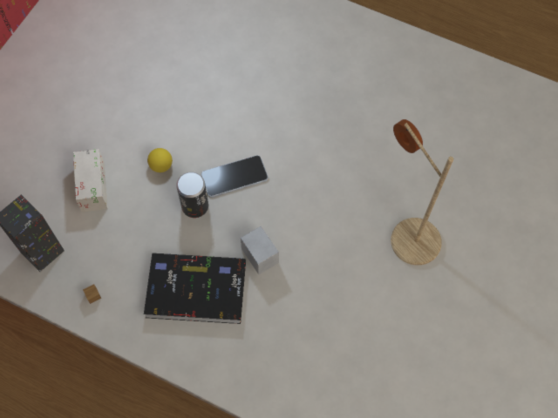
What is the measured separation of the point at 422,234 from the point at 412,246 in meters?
0.04

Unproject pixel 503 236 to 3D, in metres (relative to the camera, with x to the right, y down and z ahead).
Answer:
(0.539, 0.066, 1.926)

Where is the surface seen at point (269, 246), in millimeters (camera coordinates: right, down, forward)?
(-21, 85, 1836)

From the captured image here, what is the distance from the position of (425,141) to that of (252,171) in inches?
17.64

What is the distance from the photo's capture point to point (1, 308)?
2.70 m

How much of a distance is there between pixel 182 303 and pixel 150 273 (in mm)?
107

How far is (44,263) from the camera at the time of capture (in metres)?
1.87

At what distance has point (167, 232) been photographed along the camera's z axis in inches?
75.73

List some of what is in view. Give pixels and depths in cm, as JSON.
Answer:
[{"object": "book", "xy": [195, 288], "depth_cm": 183.4}]

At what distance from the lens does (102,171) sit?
194.6 cm

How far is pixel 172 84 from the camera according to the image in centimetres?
210.2

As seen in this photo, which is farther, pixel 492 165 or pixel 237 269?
pixel 492 165

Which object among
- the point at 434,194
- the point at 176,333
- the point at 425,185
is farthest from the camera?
the point at 425,185

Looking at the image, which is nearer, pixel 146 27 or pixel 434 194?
pixel 434 194

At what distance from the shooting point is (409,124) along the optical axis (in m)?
1.64

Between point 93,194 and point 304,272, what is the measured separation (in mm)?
528

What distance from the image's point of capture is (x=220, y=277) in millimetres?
1846

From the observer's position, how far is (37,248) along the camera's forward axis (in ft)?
5.90
